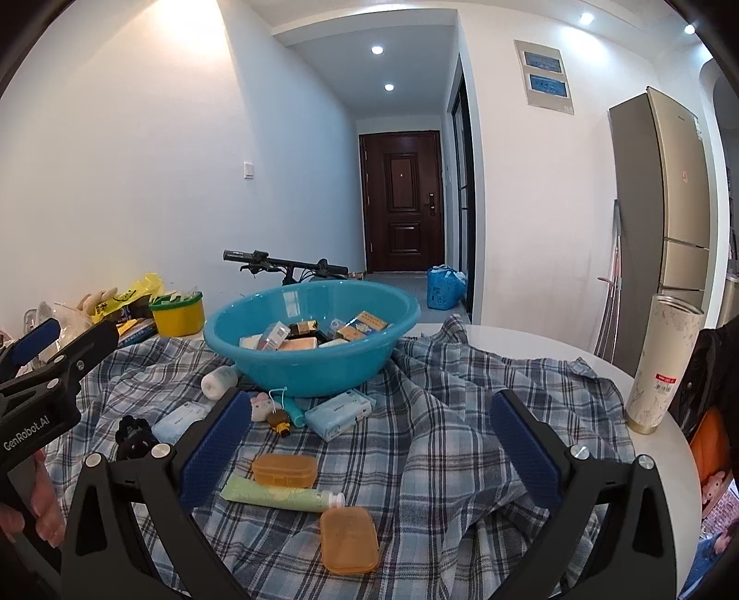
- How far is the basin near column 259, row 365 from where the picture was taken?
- 0.29 m
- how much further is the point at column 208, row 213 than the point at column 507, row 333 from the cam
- 0.54 m
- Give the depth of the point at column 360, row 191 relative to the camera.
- 3.86 m
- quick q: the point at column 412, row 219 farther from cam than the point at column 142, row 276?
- Yep
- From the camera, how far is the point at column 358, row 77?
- 2.18 m
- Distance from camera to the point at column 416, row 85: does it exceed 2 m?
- Yep
